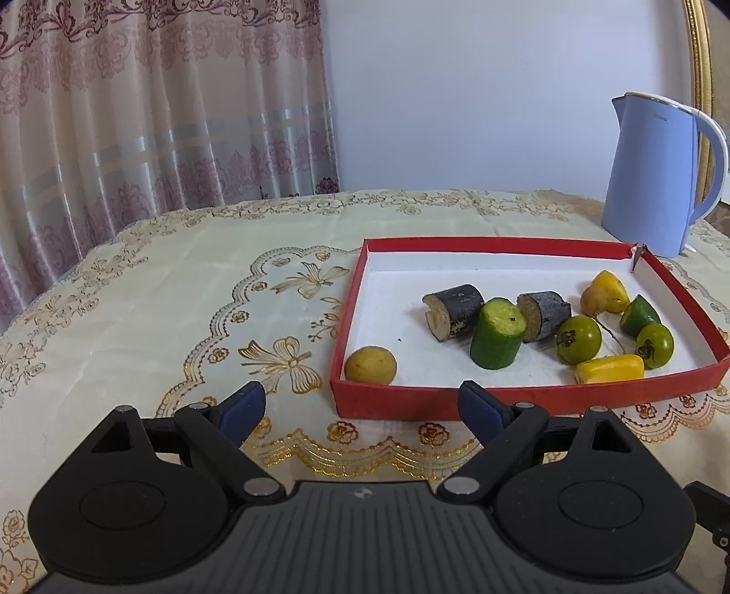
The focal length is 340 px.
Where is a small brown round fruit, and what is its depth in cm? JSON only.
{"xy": [371, 363], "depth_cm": 20.1}
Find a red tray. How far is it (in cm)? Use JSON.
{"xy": [518, 262], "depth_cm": 32.3}
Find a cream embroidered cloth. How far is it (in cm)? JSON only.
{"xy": [196, 304], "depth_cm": 32.1}
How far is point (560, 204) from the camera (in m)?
0.514
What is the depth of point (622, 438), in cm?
6.5
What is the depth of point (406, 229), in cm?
43.7
